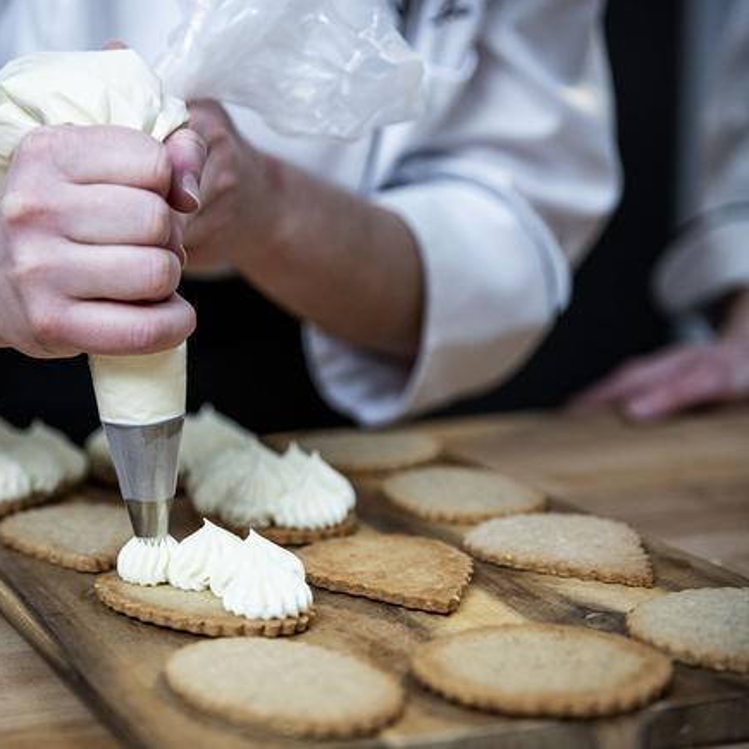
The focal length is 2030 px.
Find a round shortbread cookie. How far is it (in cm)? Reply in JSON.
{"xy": [543, 672], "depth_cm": 66.0}
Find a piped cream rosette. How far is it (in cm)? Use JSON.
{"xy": [222, 570], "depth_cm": 73.3}
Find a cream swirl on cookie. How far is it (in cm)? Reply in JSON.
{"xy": [2, 460], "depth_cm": 87.1}
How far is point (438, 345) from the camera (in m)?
1.02
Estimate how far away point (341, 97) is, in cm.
80.2
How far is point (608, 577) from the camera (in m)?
0.75
